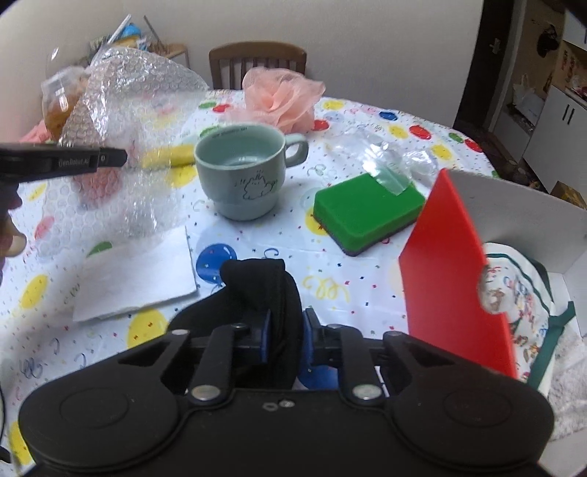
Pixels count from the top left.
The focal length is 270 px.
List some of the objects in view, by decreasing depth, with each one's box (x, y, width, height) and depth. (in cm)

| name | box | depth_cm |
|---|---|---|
| brown wooden chair | [209, 41, 98, 49] | 91.6 |
| clear plastic bag | [403, 149, 37, 38] | 30.4 |
| clear plastic bag | [332, 128, 79, 67] | 28.6 |
| green sponge | [313, 174, 112, 82] | 24.5 |
| white folded napkin | [73, 227, 124, 94] | 22.7 |
| white patterned fabric | [0, 91, 495, 376] | 21.4 |
| light green mug | [195, 124, 114, 97] | 21.4 |

